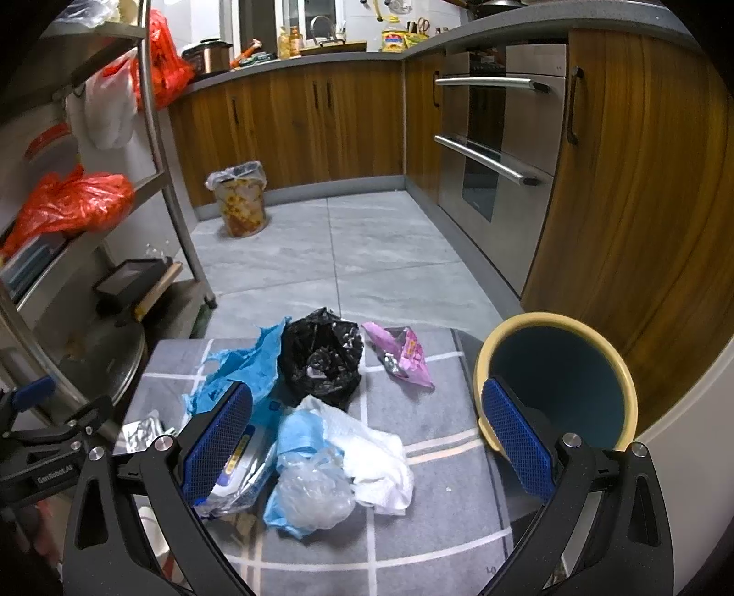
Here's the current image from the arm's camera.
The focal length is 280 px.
is the spot at pixel column 447, row 181 behind the spot at pixel column 382, row 209 depth-wise
Return a boolean. false
is the spot at pixel column 493, row 275 behind the spot at pixel column 174, row 148 depth-wise
Return a boolean. false
Estimate depth: the spot at pixel column 414, row 110. Answer in mm. Number only. 1068
